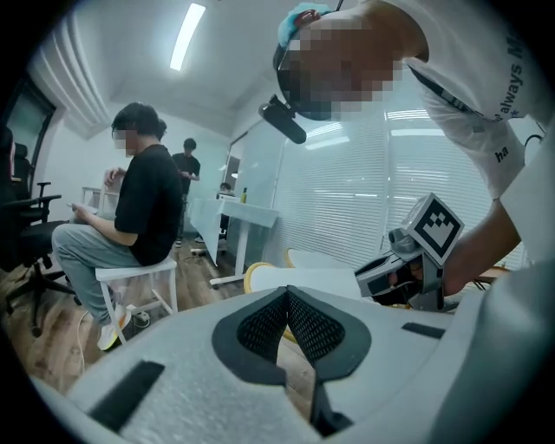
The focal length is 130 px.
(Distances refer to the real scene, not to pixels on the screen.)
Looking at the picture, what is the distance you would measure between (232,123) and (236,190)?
2.052 metres

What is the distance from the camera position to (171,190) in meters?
0.447

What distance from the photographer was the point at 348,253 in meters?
0.863

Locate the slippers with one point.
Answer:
(303, 276)

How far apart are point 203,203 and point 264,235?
76.0 cm

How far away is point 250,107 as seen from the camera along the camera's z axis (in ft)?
7.513

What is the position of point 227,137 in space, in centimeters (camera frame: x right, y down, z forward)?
(-128.7, -203.7, 267.6)

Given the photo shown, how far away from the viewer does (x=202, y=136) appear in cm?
228.6

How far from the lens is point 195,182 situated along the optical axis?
7.747ft

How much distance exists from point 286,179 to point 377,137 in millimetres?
900

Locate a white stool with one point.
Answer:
[139,272]

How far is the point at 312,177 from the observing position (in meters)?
1.116

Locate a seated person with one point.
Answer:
(147, 207)

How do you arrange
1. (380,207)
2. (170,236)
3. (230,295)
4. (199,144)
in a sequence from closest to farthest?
(170,236) < (380,207) < (230,295) < (199,144)

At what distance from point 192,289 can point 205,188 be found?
223.4cm

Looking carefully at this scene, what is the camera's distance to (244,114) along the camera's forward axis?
2405mm

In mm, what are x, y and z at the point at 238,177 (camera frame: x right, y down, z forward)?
(-733, -779, 2122)

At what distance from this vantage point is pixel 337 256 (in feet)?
3.001

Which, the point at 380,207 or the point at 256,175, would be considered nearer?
the point at 380,207

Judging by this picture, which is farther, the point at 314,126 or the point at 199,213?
the point at 199,213
